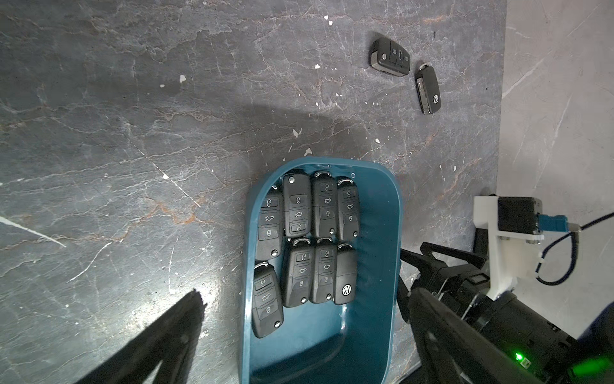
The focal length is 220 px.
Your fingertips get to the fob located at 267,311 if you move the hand 3.7 centimeters to the left, 10.5 centimeters down and 6.9 centimeters forward.
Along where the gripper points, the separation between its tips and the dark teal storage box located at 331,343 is 9.7 centimeters.
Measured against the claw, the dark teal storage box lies right.
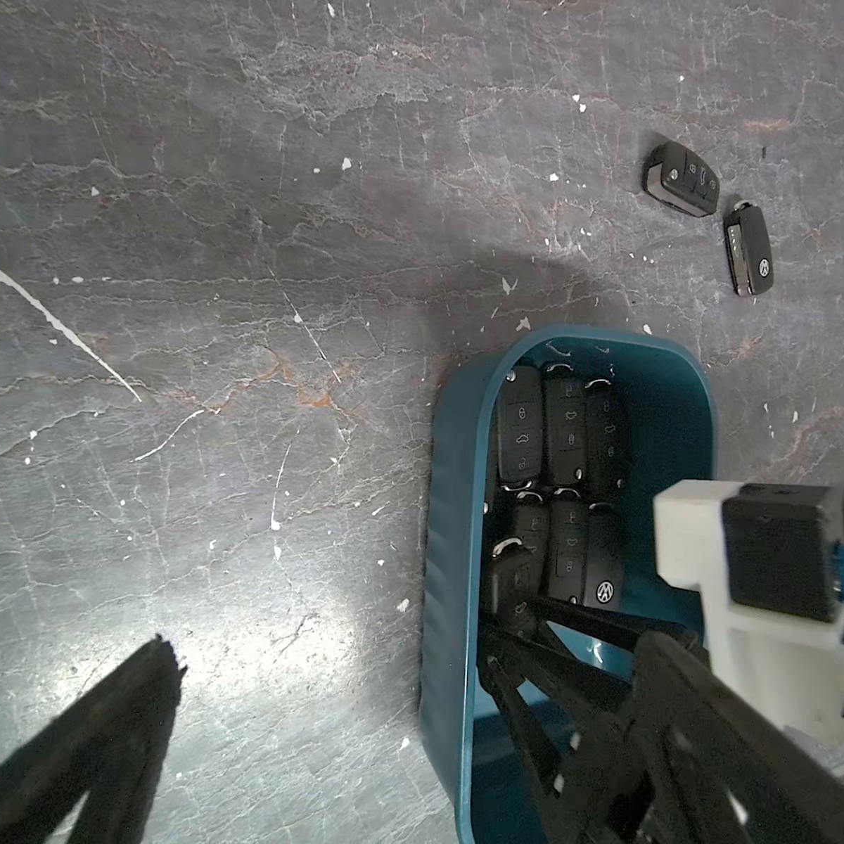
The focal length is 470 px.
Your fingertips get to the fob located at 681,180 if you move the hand 18.8 centimeters to the right, 7.0 centimeters up and 28.9 centimeters forward.
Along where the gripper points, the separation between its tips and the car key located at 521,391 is 17.8 centimeters.
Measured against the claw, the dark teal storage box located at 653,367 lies right.
